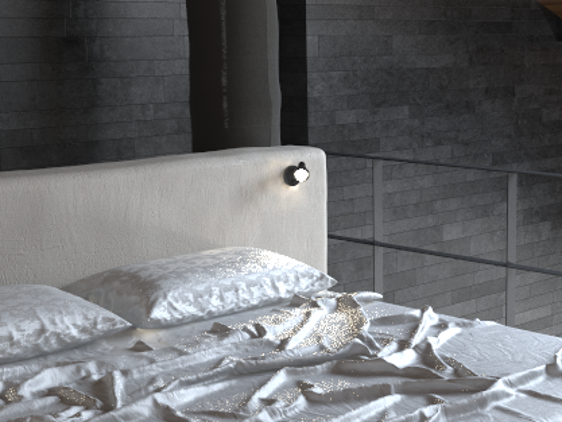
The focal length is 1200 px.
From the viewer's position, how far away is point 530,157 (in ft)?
26.8

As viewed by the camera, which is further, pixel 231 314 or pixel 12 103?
pixel 12 103

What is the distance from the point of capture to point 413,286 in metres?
7.49

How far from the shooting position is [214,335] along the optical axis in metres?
3.87

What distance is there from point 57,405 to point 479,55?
5.10 m

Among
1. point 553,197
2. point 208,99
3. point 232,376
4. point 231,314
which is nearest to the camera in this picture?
point 232,376

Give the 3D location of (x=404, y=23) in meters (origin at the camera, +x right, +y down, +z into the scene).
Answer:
(0.75, -1.13, 7.21)

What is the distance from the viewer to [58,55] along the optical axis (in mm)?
5882

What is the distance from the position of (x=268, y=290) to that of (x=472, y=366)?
40.3 inches

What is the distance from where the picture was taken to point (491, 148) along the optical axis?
7.88 m

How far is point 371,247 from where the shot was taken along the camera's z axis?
7203mm

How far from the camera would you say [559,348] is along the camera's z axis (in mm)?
3460

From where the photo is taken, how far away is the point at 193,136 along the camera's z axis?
5787 millimetres

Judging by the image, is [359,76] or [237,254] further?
[359,76]

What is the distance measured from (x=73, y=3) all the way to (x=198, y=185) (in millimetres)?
1725

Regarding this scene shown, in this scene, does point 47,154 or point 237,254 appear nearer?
point 237,254

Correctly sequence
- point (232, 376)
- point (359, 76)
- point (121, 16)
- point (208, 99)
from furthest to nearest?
point (359, 76) → point (121, 16) → point (208, 99) → point (232, 376)

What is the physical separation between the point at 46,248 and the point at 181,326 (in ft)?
1.85

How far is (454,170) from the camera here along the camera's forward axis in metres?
7.65

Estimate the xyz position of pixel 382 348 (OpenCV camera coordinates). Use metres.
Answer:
(0.30, 0.41, 3.56)

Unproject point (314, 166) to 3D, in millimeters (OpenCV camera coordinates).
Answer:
(142, -184, 4979)

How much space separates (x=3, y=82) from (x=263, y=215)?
160cm

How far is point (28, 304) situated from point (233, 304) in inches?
28.6
